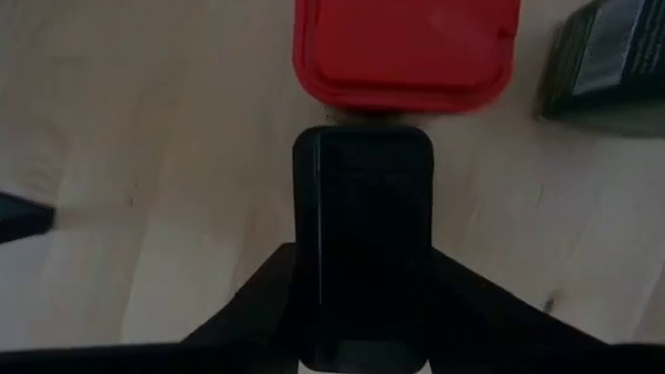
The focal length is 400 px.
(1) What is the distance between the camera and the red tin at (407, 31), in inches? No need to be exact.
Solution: around 3 in
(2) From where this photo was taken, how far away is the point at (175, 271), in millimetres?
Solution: around 176 mm
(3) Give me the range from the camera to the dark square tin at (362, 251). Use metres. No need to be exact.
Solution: around 0.09 m
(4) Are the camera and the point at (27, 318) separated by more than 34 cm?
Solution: no
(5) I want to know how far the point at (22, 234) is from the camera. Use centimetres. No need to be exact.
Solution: around 16 cm
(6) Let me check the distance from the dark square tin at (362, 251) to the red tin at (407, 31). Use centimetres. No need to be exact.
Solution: around 5 cm
